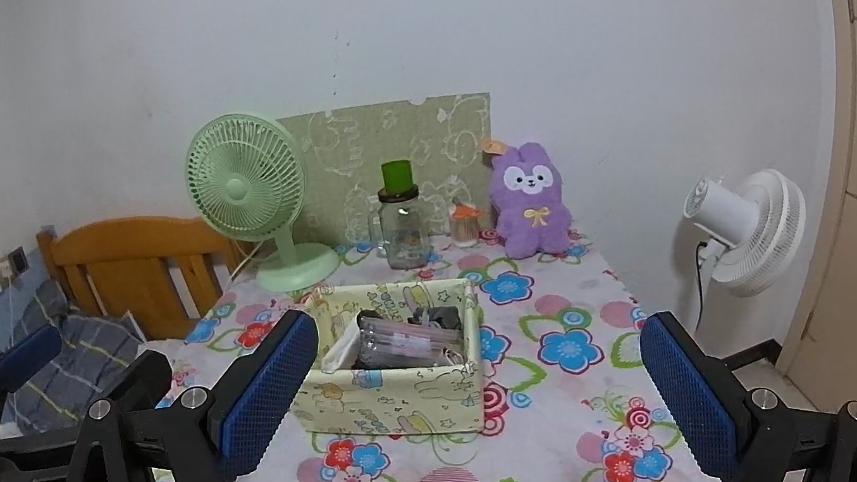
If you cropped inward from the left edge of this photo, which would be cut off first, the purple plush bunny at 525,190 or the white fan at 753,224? the purple plush bunny
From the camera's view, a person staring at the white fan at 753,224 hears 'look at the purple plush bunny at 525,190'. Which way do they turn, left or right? left
